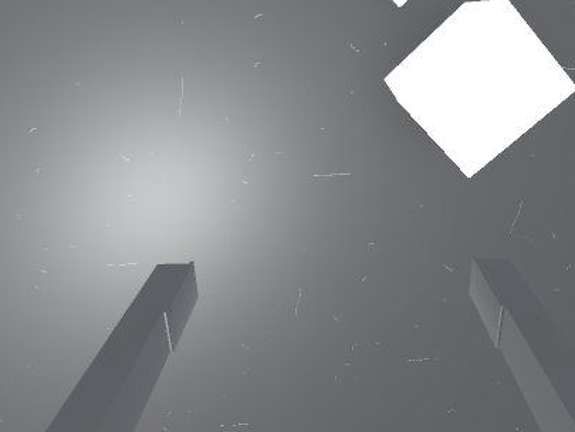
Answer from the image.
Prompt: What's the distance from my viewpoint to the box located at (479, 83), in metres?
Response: 0.244

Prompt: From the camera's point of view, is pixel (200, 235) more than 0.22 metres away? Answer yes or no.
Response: Yes.

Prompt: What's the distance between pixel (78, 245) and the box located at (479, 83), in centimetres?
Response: 34.9

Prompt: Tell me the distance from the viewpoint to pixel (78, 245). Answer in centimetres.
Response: 42.2

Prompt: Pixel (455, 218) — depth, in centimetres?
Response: 37.4

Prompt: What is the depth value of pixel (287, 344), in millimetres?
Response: 444

